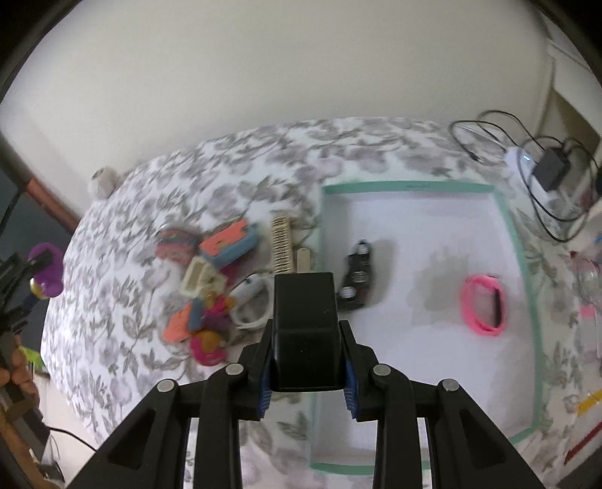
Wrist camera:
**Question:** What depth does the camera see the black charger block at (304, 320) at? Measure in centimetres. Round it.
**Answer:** It's about 9 cm away.

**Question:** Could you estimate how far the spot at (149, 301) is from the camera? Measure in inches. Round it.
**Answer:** Its depth is about 11 in.

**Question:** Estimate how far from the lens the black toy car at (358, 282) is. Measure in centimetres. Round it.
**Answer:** About 20 cm from the camera.

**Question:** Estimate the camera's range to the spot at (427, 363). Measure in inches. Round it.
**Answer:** The depth is 7 in.

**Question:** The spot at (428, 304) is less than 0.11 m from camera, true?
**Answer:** No

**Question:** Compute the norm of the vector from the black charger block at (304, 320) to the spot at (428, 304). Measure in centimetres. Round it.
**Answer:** Around 17 cm.

